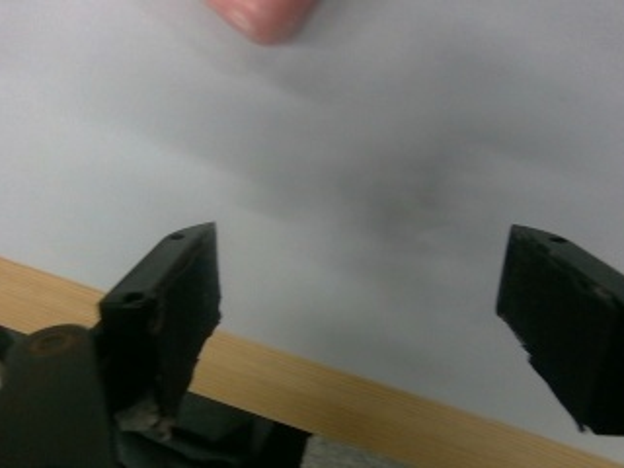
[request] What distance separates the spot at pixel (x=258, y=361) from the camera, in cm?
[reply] roughly 16.7 centimeters
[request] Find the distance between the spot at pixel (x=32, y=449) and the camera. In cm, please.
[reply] roughly 4.6 centimeters
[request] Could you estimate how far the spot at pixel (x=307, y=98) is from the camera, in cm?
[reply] roughly 13.7 centimeters
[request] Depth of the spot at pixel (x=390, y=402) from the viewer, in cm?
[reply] roughly 16.3 centimeters
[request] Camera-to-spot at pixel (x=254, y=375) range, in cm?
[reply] roughly 17.0 centimeters
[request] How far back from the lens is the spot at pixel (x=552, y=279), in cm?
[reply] roughly 8.1 centimeters
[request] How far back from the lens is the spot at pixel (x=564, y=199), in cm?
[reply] roughly 13.6 centimeters
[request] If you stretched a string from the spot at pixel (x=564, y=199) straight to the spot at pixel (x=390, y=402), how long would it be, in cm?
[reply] roughly 9.6 centimeters
